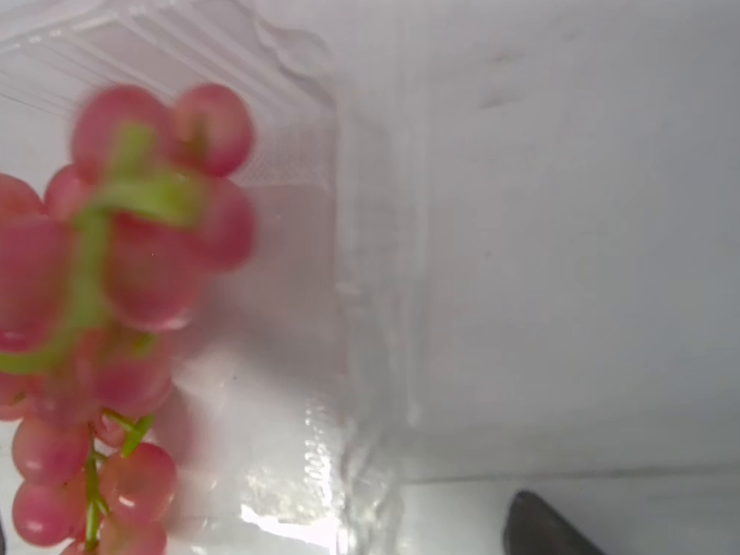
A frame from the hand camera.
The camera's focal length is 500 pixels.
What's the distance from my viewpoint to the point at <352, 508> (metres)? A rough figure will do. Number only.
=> 0.12
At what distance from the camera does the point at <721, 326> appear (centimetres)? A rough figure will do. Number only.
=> 10
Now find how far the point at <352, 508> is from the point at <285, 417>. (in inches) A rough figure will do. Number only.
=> 1
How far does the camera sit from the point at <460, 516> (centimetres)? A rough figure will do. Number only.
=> 11
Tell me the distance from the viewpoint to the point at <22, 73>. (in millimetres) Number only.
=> 149
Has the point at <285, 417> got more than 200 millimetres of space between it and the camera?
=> Nope.
